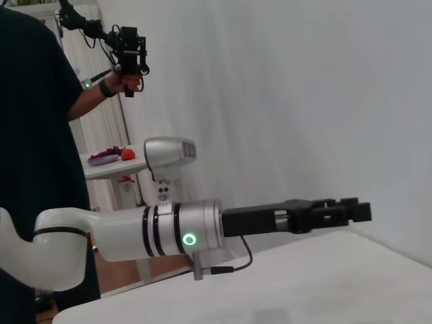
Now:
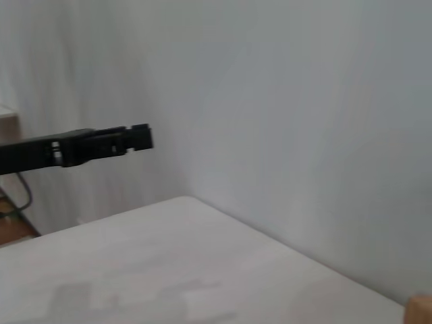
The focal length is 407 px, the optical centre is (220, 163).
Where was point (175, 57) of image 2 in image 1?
[329, 92]
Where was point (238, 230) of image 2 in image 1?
[407, 266]
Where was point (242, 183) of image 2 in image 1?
[409, 216]
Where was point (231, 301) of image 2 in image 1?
out of view
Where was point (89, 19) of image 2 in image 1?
[243, 65]
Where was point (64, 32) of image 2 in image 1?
[220, 79]
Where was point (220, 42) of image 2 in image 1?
[378, 74]
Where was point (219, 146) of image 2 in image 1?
[379, 178]
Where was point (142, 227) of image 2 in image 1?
[303, 259]
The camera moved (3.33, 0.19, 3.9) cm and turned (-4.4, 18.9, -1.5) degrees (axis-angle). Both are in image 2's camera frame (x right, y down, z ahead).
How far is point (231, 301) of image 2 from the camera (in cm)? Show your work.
Match in image 1: out of view, so can't triangulate
Depth by eye ≈ 53.8 cm
